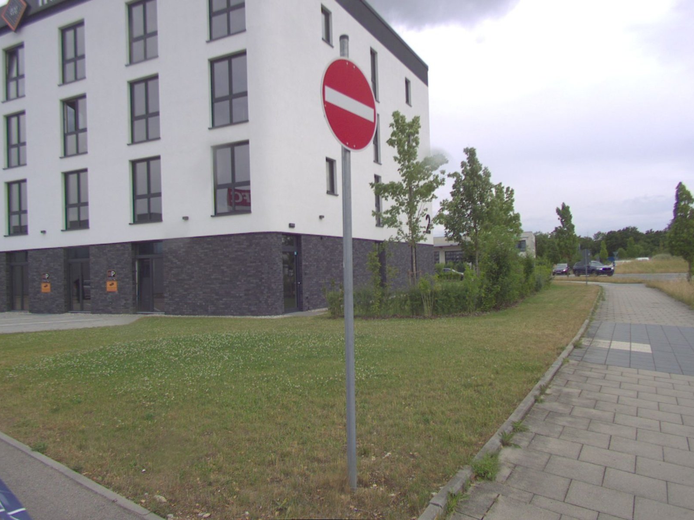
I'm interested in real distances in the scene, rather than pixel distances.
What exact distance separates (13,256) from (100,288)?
21.6 ft

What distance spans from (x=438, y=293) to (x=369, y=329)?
3037 mm

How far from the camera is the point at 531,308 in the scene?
14217mm

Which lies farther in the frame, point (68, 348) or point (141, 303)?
point (141, 303)

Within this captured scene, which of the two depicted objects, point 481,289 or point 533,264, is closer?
point 481,289

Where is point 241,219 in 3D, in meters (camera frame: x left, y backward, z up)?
(3.73, -15.18, 1.41)

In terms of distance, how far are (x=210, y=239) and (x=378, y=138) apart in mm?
13884

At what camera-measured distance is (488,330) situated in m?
9.27

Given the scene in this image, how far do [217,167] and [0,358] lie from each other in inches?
381

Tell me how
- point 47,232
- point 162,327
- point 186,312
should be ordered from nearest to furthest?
point 162,327 → point 186,312 → point 47,232

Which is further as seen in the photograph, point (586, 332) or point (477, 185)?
point (477, 185)

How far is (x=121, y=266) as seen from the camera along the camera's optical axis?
17.2m

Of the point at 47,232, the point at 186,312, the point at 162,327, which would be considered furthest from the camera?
the point at 47,232

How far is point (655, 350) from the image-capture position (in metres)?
7.43

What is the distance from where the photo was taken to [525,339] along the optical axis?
8.20 m

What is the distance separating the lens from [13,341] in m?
11.1

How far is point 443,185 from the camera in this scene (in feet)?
44.1

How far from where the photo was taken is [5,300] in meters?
20.0

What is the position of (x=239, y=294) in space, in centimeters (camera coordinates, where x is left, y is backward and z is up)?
(382, -1521, -118)

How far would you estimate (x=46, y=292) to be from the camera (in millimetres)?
18854

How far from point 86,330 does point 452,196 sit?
1521 centimetres

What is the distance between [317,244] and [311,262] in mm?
843

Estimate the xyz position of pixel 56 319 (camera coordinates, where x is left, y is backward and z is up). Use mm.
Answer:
(11750, -16932, -2319)
